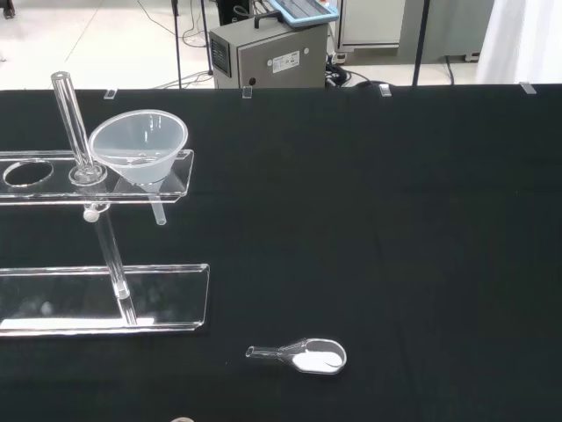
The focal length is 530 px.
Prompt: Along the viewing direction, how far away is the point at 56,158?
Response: 0.526 m

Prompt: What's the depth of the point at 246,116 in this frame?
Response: 0.977 m

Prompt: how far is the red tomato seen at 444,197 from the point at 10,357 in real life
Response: Red tomato not found

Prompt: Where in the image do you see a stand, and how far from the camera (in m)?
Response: 97,298, 0.639 m

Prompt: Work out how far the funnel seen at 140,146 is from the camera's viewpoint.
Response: 0.526 m

